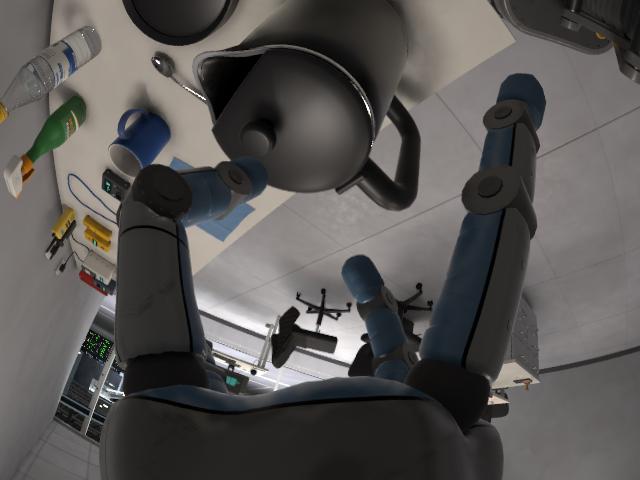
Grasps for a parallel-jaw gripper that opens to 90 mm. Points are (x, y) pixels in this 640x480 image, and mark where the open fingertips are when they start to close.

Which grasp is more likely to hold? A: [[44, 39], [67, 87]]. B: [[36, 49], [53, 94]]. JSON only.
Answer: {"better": "B", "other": "misses"}

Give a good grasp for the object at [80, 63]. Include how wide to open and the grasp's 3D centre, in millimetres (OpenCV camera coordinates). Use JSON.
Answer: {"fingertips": [[31, 51], [55, 94]], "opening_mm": 84, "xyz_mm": [-409, -247, 277]}

